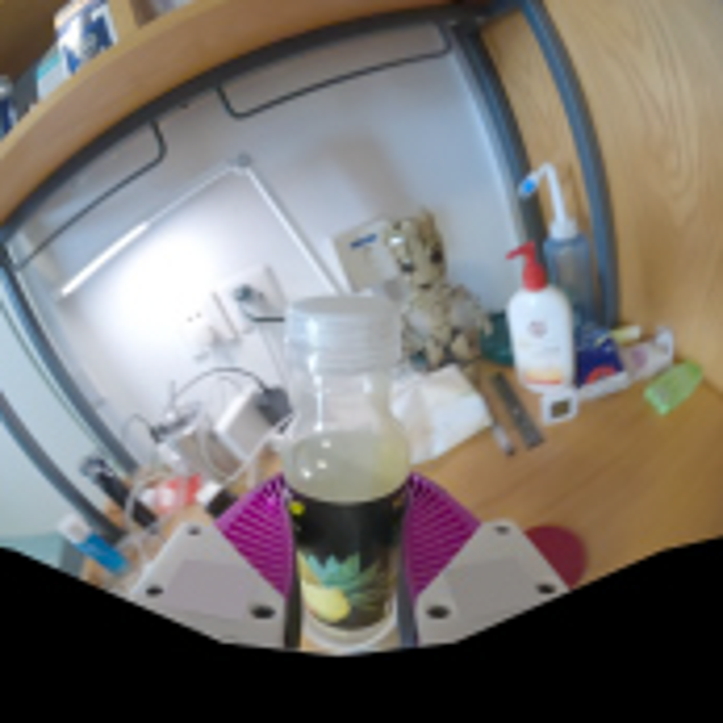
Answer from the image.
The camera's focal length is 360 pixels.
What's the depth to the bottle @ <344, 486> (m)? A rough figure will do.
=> approx. 0.10 meters
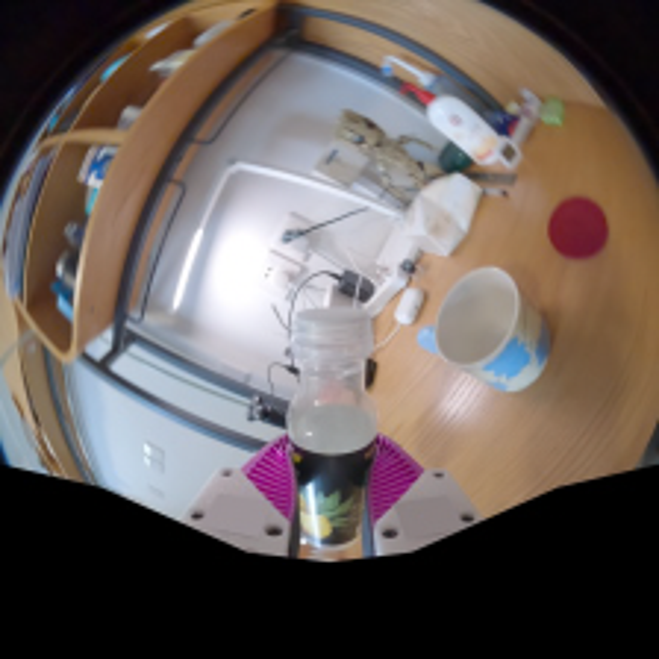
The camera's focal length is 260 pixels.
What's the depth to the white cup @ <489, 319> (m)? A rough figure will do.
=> approx. 0.21 meters
